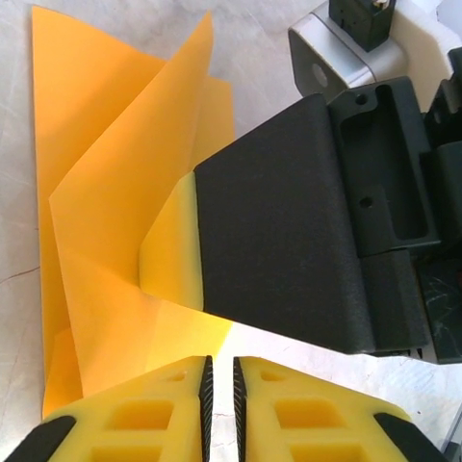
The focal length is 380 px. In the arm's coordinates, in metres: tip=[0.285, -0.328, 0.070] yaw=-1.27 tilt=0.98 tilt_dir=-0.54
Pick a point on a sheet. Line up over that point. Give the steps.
Sheet: at (111, 192)
Where the gripper would land: (113, 352)
Gap right in the picture ≈ -0.004 m
Gap up in the picture ≈ 0.052 m
Picture right, in the arm's axes = (cos(yaw), sin(yaw)) = (cos(-1.27), sin(-1.27)) = (0.296, -0.955)
Picture up, in the arm's axes = (-sin(yaw), cos(yaw)) = (0.955, 0.296)
Move = gap right × picture right + gap up × picture up = -0.004 × (0.296, -0.955) + 0.052 × (0.955, 0.296) = (0.048, 0.019) m
New position = tip + move = (0.285, -0.328) + (0.048, 0.019) = (0.333, -0.309) m
Distance to move = √(0.048² + 0.019²) = 0.052 m
Lined up before moving (within 0.02 m)? 0.052 ≥ 0.02, so no
